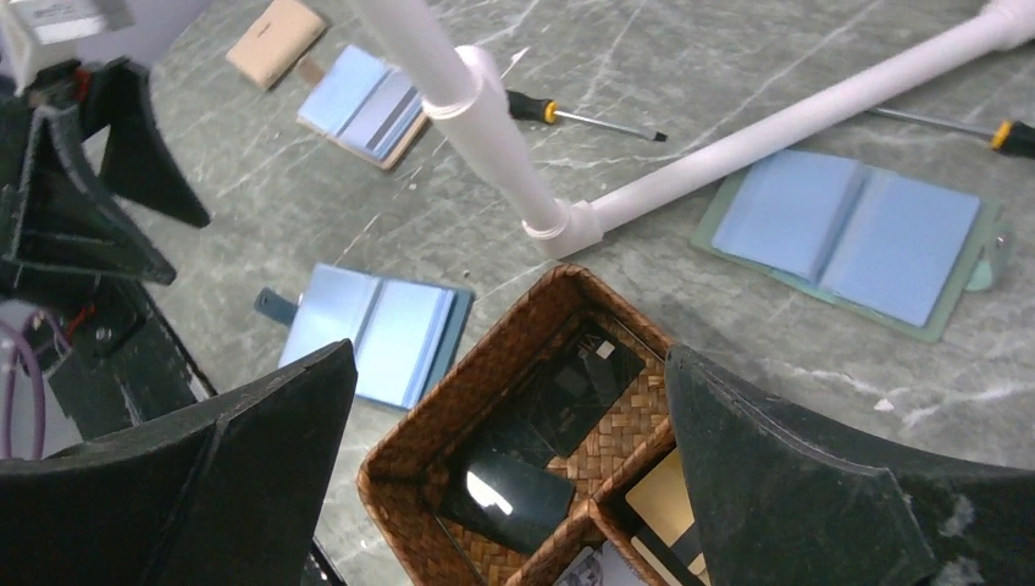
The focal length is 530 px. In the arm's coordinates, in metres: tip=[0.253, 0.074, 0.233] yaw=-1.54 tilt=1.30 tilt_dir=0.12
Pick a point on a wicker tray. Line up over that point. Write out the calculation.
Wicker tray: pixel (447, 556)
Where the gripper would land: (624, 450)
Gap right in the image ≈ -0.113 m
Gap up in the image ≈ -0.063 m
Image right, in the arm's axes = (cos(yaw), sin(yaw)) = (cos(-1.54), sin(-1.54)) = (0.031, -1.000)
Image up, in the arm's axes = (-sin(yaw), cos(yaw)) = (1.000, 0.031)
Move = gap right · image right + gap up · image up = -0.113 · (0.031, -1.000) + (-0.063) · (1.000, 0.031) = (-0.067, 0.111) m
Target = tip + move = (0.253, 0.074) + (-0.067, 0.111) = (0.186, 0.185) m
Distance to move = √((-0.067)² + 0.111²) = 0.130 m
Lined up before moving (within 0.02 m)? 0.130 ≥ 0.02, so no
